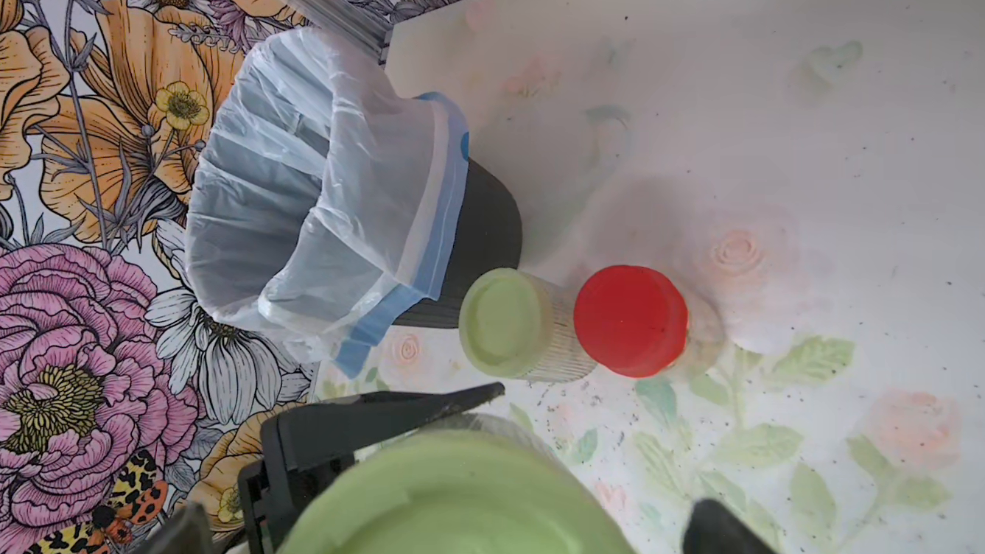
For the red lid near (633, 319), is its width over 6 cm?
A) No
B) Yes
B)
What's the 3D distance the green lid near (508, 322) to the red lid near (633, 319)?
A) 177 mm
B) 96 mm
B)
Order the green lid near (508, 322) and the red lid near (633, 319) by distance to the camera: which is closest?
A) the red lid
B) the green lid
A)
